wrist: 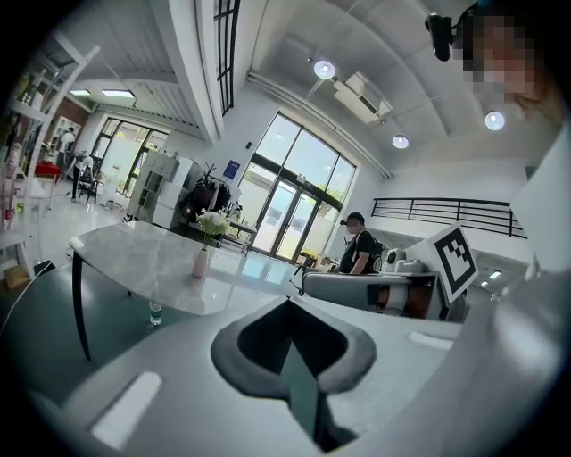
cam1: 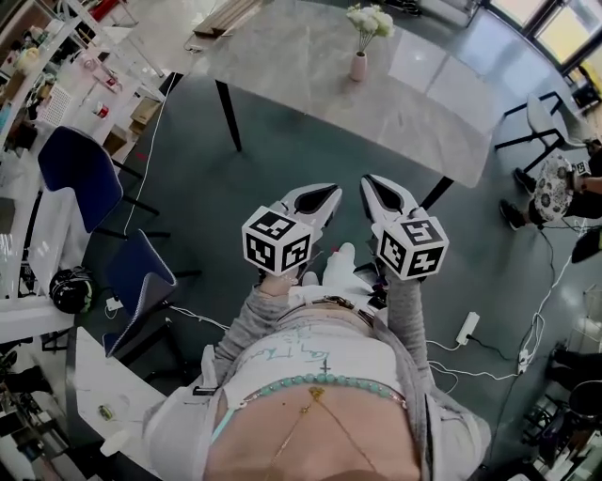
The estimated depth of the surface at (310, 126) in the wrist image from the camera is 3.79m.
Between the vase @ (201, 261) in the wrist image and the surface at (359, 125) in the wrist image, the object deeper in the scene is the surface at (359, 125) in the wrist image.
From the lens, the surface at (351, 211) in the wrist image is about 4.62m away.
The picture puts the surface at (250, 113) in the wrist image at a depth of 3.14m.
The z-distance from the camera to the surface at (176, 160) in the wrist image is 2.41m.
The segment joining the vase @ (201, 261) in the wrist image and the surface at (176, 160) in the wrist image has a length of 3.44m.
